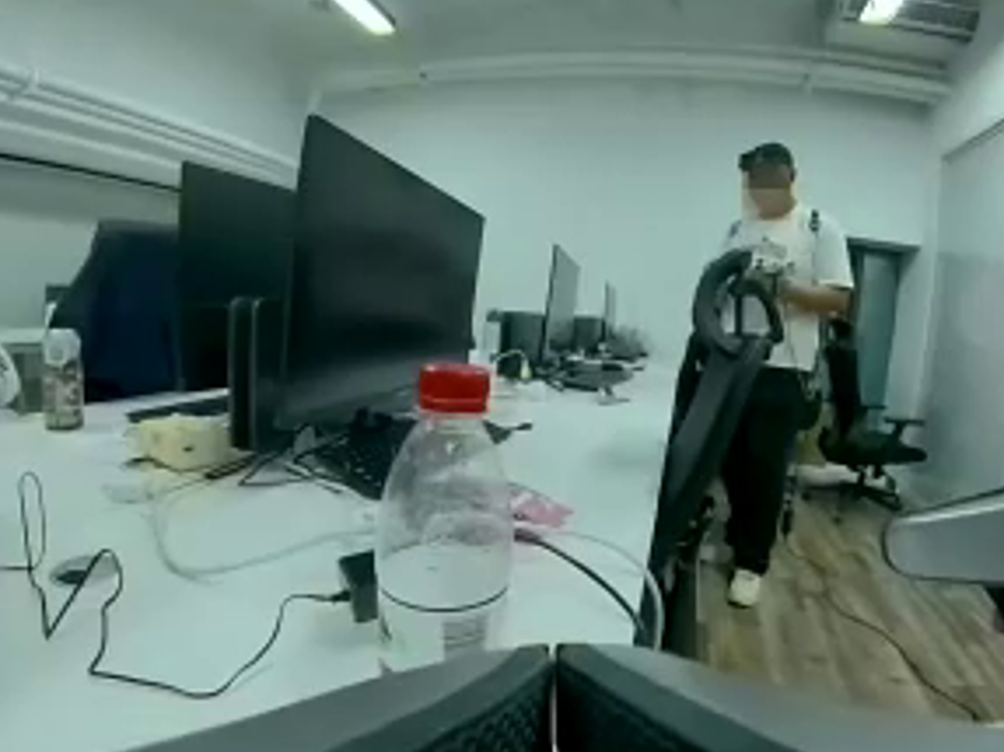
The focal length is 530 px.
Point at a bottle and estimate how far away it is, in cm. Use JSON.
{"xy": [446, 522], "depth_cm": 22.2}
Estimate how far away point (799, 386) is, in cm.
177.9
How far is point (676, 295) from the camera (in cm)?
356.4
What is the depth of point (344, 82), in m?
3.749
